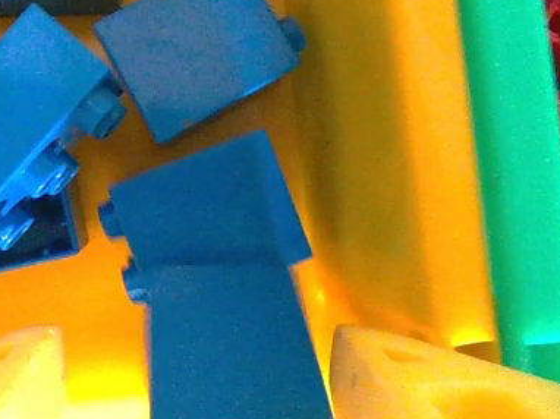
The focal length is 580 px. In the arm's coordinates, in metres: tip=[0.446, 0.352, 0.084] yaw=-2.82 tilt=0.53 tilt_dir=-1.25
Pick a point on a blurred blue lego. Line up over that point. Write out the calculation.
Blurred blue lego: at (233, 365)
Spot straight below the gripper: (198, 346)
Error right in the picture ≈ 0.005 m
Error up in the picture ≈ -0.003 m
Picture right, in the arm's axes = (cos(yaw), sin(yaw)) = (cos(-2.82), sin(-2.82)) = (-0.949, -0.316)
Picture up, in the arm's axes = (-sin(yaw), cos(yaw)) = (0.316, -0.949)
Move = error right · picture right + error up · picture up = 0.005 · (-0.949, -0.316) + (-0.003) · (0.316, -0.949) = (-0.006, 0.001) m
New position = tip + move = (0.446, 0.352) + (-0.006, 0.001) = (0.440, 0.353) m
Length of the move = √((-0.006)² + 0.001²) = 0.006 m
Lined up already (within 0.02 m)? 0.006 < 0.02, so yes
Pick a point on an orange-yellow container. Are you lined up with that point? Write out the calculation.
Orange-yellow container: at (371, 72)
Spot straight below the gripper: (198, 346)
Error right in the picture ≈ 0.031 m
Error up in the picture ≈ 0.046 m
Picture right, in the arm's axes = (cos(yaw), sin(yaw)) = (cos(-2.82), sin(-2.82)) = (-0.949, -0.316)
Picture up, in the arm's axes = (-sin(yaw), cos(yaw)) = (0.316, -0.949)
Move = error right · picture right + error up · picture up = 0.031 · (-0.949, -0.316) + 0.046 · (0.316, -0.949) = (-0.015, -0.053) m
New position = tip + move = (0.446, 0.352) + (-0.015, -0.053) = (0.431, 0.299) m
Length of the move = √((-0.015)² + (-0.053)²) = 0.055 m
Lined up (within 0.02 m)? 0.055 ≥ 0.02, so no
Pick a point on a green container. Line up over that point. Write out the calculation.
Green container: at (483, 72)
Spot straight below the gripper: (198, 346)
Error right in the picture ≈ 0.043 m
Error up in the picture ≈ 0.044 m
Picture right, in the arm's axes = (cos(yaw), sin(yaw)) = (cos(-2.82), sin(-2.82)) = (-0.949, -0.316)
Picture up, in the arm's axes = (-sin(yaw), cos(yaw)) = (0.316, -0.949)
Move = error right · picture right + error up · picture up = 0.043 · (-0.949, -0.316) + 0.044 · (0.316, -0.949) = (-0.027, -0.055) m
New position = tip + move = (0.446, 0.352) + (-0.027, -0.055) = (0.419, 0.297) m
Length of the move = √((-0.027)² + (-0.055)²) = 0.061 m
Lined up already (within 0.02 m)? 0.061 ≥ 0.02, so no
